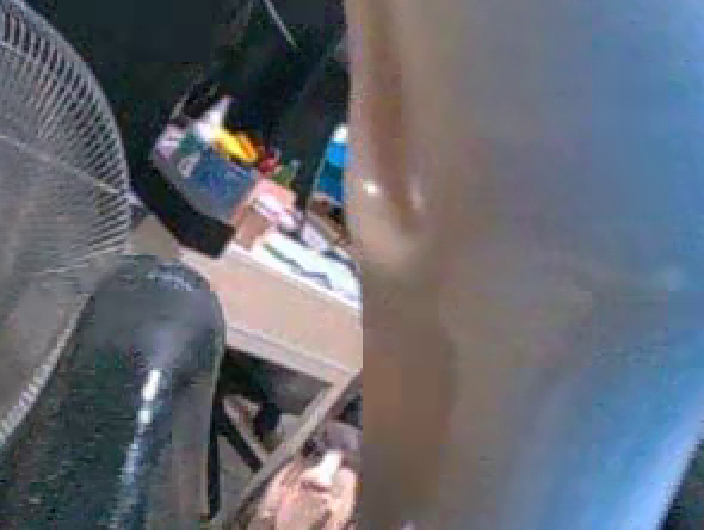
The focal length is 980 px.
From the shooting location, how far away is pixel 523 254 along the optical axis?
82mm

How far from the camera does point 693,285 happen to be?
0.08 meters

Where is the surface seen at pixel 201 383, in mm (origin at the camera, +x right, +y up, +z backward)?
(-14, -11, -91)

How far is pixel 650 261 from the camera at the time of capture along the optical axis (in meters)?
0.08

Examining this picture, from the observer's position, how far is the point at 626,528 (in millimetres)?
69

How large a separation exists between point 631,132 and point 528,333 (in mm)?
19

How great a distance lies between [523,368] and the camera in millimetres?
80

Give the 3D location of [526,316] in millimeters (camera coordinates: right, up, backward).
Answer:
(15, -4, -83)

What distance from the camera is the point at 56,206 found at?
859 millimetres

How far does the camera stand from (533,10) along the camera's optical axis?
0.07m

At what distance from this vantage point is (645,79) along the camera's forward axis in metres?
0.07

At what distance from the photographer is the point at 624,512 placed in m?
0.07

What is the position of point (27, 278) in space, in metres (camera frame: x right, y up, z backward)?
(-0.291, -0.012, -0.851)
